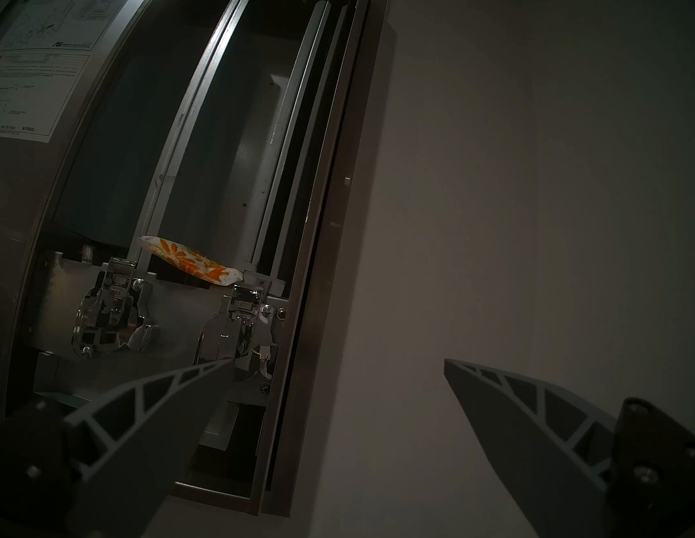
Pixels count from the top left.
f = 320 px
- Please report the distance between the lens and the surface at (468,339).
- approximately 35.3 centimetres
- How far is the surface at (487,20) from me, looking through this camera?
- approximately 46.6 centimetres
- What's the distance between the surface at (362,375) and the surface at (106,18)?
- approximately 56.9 centimetres
- What depth would a depth sensor at the camera report for the surface at (362,375)?
- approximately 33.2 centimetres
- Could you estimate how far the surface at (393,113) is from the camera?
- approximately 40.1 centimetres
- Give me the range from the camera to the surface at (106,18).
- approximately 33.0 centimetres
